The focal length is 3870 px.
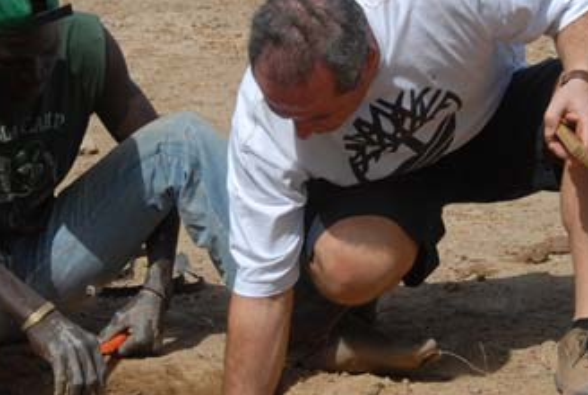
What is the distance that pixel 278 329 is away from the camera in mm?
8814

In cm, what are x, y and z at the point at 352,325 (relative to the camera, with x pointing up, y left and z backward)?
(-32, -14, -956)

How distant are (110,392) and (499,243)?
2.14 m

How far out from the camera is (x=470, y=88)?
29.4 ft

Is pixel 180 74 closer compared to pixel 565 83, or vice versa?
pixel 565 83

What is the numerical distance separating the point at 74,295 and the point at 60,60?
0.59 m

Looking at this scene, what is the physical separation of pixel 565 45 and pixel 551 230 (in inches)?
109

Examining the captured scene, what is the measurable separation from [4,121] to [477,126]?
1136mm

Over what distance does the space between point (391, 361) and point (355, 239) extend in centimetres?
50

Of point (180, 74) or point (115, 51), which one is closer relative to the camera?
point (115, 51)

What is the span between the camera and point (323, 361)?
30.8 ft

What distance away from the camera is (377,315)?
10.2 metres

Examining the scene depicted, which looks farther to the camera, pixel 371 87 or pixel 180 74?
pixel 180 74

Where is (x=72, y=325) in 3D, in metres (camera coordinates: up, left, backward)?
(-0.29, 0.50, -8.70)

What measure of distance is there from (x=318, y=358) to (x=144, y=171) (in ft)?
2.05

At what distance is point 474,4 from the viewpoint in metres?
8.68

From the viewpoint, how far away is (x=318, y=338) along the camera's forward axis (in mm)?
9534

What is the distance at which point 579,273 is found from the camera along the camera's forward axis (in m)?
9.10

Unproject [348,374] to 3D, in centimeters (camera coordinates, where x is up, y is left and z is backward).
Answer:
(-43, -13, -937)

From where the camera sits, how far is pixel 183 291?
10.6 metres

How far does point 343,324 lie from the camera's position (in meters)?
9.60
